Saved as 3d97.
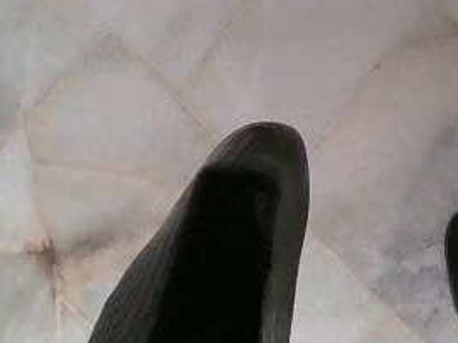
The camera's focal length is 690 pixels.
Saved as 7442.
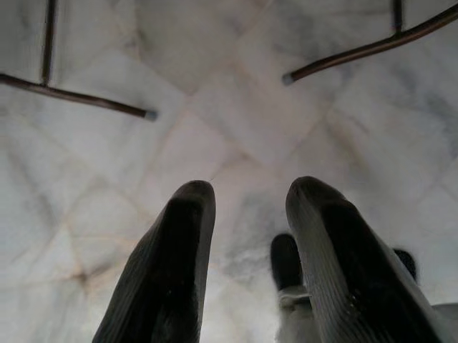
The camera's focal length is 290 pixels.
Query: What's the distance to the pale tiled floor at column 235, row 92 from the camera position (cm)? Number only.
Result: 71.8
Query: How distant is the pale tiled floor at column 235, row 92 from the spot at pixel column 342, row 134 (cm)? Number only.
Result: 27.1
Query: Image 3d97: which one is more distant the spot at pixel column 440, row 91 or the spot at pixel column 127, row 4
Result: spot at pixel column 127, row 4
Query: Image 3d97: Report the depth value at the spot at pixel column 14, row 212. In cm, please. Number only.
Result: 79.5
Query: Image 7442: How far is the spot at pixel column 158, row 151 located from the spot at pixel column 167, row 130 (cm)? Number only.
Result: 5.8
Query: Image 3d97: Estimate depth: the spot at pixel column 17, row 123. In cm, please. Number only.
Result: 79.2
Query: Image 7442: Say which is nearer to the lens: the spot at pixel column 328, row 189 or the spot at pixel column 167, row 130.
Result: spot at pixel column 328, row 189
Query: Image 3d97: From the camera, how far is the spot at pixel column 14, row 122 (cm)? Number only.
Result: 79.4
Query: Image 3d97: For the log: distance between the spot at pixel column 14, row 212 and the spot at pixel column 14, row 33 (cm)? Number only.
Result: 19.6
